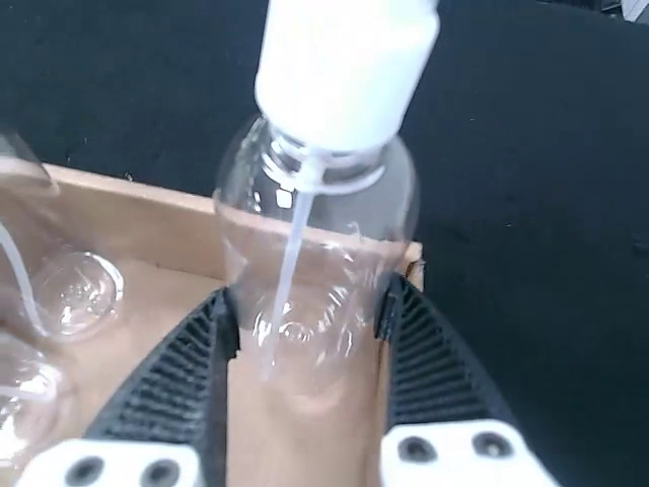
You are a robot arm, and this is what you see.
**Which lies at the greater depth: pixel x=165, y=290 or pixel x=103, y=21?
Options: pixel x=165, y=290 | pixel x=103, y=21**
pixel x=103, y=21

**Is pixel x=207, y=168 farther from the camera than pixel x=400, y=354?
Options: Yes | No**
Yes

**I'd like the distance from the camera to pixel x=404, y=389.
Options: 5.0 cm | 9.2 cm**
9.2 cm

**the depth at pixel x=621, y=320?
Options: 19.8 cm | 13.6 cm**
19.8 cm

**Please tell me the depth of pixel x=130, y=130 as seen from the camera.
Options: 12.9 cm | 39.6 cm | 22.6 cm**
22.6 cm

